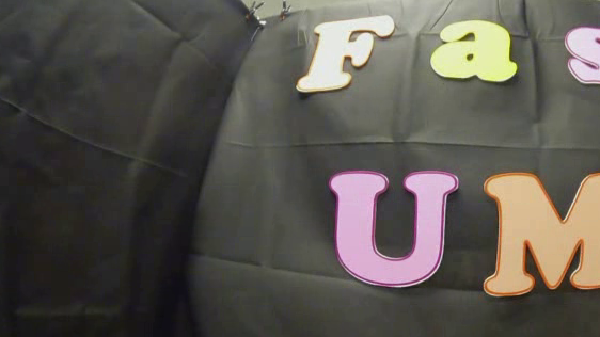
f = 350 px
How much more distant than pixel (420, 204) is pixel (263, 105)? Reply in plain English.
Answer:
14.8 inches, approximately.
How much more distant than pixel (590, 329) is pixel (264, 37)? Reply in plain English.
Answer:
32.6 inches, approximately.
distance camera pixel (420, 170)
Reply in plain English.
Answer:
Approximately 28.7 inches.
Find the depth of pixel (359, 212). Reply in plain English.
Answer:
Maybe 30.0 inches.
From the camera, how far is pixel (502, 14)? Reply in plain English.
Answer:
Roughly 30.7 inches from the viewpoint.
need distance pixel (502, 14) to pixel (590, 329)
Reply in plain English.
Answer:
It's about 39.2 inches.
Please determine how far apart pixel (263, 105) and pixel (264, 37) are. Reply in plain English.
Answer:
Approximately 15.3 inches.
